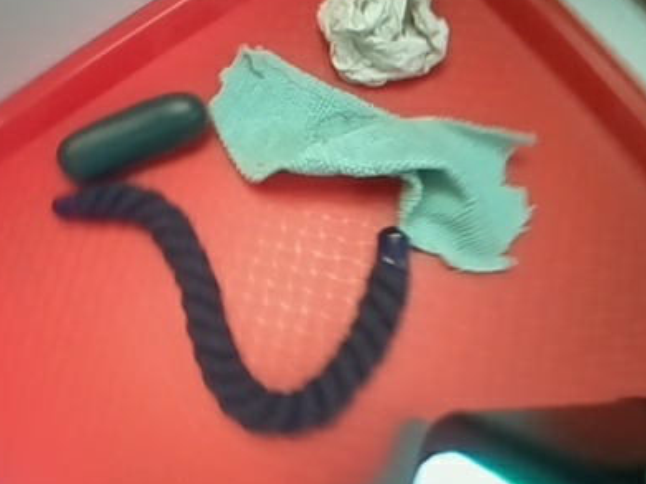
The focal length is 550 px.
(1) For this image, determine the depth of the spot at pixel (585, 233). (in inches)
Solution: approximately 9.1 inches
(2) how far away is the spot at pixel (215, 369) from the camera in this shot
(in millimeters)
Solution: approximately 206 millimeters
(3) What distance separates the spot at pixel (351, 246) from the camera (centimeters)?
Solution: approximately 22.7 centimeters
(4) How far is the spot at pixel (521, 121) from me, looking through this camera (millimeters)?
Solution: approximately 243 millimeters
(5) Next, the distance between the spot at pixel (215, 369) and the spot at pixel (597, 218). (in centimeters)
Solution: approximately 16.1 centimeters
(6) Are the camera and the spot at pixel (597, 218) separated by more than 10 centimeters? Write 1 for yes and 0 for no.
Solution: 1
